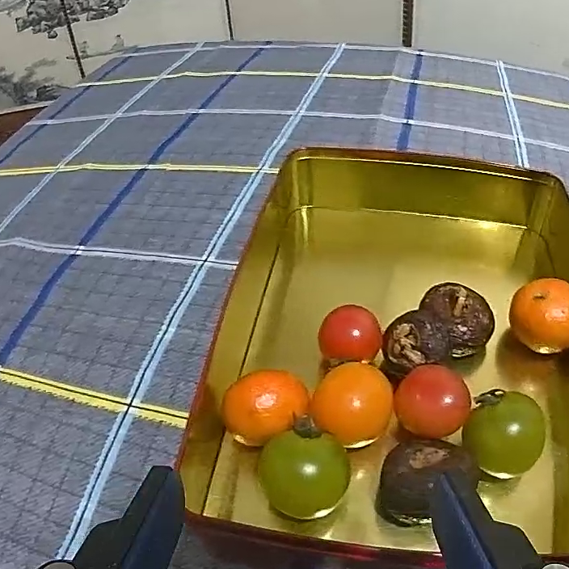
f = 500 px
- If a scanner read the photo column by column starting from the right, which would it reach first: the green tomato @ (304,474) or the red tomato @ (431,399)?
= the red tomato
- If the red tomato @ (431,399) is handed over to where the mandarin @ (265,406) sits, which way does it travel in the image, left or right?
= left
